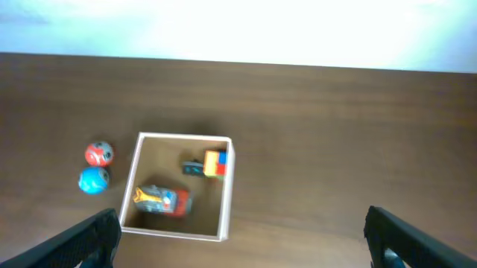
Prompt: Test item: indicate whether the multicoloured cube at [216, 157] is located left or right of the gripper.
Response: left

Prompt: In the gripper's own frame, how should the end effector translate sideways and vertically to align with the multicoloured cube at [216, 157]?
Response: left 0.045 meters, down 0.189 meters

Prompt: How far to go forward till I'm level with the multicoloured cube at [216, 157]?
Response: 0.373 meters

